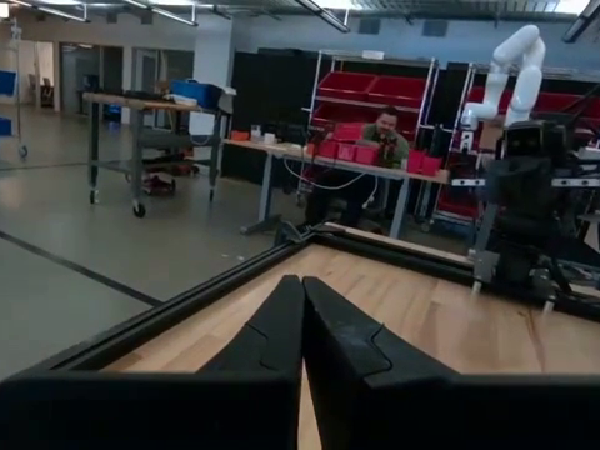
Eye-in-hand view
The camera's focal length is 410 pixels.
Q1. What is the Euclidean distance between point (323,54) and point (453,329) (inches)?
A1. About 169.1 inches apart.

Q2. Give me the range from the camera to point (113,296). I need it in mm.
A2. About 2235 millimetres.

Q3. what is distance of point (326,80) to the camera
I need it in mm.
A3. I'd say 4324 millimetres.

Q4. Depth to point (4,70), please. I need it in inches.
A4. The camera is 188.3 inches from point (4,70).

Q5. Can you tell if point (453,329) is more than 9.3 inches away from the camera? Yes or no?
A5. yes

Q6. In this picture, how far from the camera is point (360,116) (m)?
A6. I'd say 4.234 metres.

